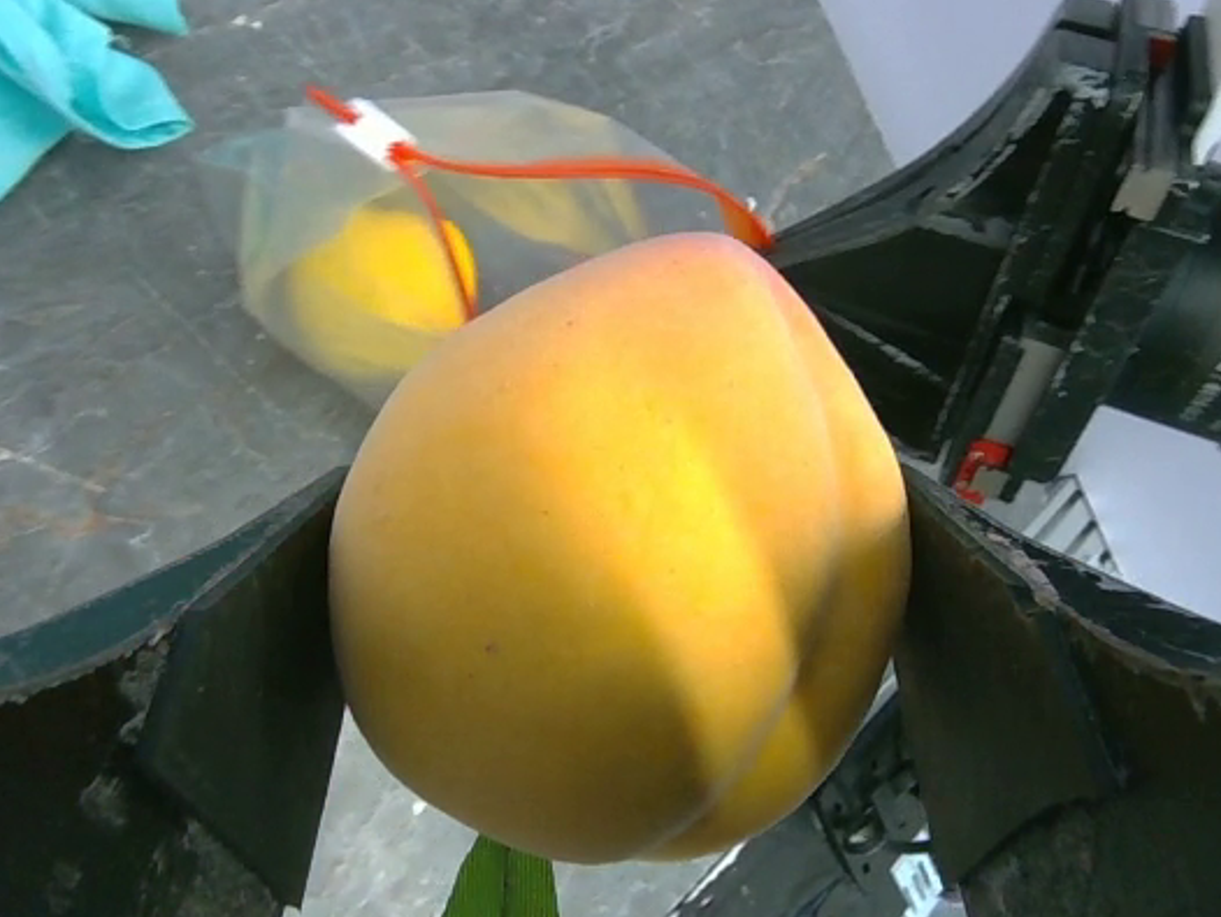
Q1. What's the minimum gripper opening that fits around the yellow fruit at (625, 553), in centimetres? Digits only.
A1. 7.3

